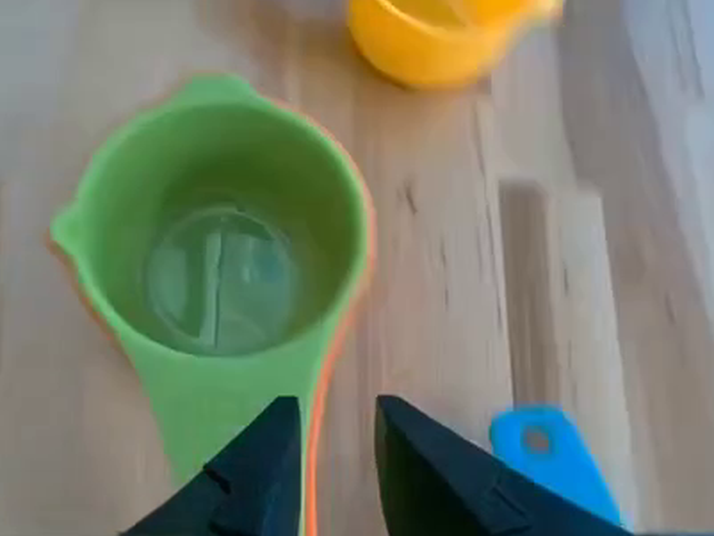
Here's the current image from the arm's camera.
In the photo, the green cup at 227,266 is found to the left of the gripper.
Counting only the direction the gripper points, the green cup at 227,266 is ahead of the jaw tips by 4.3 inches.
